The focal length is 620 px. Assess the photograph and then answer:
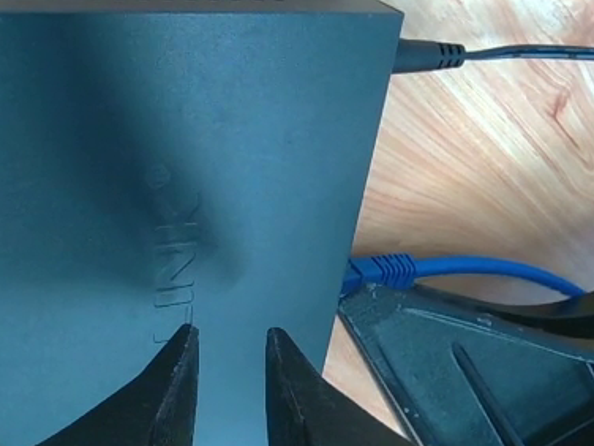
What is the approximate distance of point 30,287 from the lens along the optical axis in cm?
13.2

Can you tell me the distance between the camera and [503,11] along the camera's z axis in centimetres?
18.0

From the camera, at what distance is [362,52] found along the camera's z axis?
137 millimetres

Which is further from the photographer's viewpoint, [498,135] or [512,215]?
[512,215]

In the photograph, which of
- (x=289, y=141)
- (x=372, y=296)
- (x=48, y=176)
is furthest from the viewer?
(x=372, y=296)

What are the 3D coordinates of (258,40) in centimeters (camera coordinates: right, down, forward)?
(-0.8, -3.6, 12.5)

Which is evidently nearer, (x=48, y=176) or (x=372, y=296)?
(x=48, y=176)

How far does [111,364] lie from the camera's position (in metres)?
0.15

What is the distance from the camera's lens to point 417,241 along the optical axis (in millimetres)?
216

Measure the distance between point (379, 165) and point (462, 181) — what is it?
34 millimetres

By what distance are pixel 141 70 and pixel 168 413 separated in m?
0.07

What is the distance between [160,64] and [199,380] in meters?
0.09

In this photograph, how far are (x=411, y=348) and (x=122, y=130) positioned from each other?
0.364 feet

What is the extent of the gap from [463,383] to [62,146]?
5.38 inches

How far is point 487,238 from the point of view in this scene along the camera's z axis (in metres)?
0.23

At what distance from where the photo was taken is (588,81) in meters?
0.21

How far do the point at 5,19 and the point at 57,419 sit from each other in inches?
4.08

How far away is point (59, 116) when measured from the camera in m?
0.12

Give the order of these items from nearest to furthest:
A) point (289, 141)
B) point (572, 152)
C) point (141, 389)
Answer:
point (141, 389), point (289, 141), point (572, 152)

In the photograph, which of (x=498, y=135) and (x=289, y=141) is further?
(x=498, y=135)

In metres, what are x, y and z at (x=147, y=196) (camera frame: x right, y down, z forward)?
(-0.033, -0.006, 0.132)

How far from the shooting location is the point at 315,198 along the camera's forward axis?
15.4 centimetres

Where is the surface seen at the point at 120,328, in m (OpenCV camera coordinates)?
(-0.044, 0.026, 0.148)
